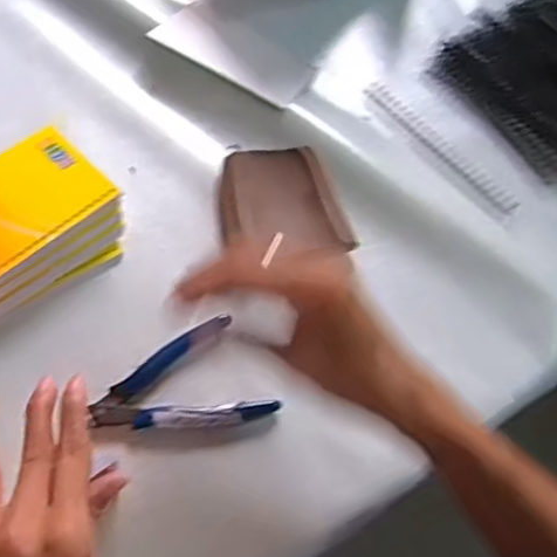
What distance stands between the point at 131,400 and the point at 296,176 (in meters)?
0.20

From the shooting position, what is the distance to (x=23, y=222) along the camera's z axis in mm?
432

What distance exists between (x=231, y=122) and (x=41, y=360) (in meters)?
0.24

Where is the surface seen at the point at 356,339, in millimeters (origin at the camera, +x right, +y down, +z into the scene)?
(35, 29, 354)

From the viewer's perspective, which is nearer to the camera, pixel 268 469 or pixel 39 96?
pixel 268 469

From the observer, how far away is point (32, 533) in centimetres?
28.8

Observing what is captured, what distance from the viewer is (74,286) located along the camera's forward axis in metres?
0.47

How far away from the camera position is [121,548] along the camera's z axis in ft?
1.29

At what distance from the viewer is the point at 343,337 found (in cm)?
35.2

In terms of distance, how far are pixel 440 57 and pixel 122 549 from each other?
0.48 meters

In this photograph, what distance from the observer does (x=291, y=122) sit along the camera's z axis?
555mm

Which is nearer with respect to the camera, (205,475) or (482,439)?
(482,439)

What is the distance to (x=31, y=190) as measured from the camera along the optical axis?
0.45 m

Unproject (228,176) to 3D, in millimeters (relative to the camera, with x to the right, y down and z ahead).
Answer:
(-39, -76, 509)

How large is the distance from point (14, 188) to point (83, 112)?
12.1 centimetres

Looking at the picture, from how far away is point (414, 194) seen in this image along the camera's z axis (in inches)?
21.64

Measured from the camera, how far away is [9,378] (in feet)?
1.37

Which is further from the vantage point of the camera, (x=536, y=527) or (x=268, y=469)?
(x=268, y=469)

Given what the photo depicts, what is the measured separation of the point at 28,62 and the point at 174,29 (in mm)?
128

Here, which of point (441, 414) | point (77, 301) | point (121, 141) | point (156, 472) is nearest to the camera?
point (441, 414)

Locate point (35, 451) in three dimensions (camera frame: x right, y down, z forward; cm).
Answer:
(-12.1, 8.5, 33.3)

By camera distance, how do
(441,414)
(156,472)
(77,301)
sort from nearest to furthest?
(441,414)
(156,472)
(77,301)
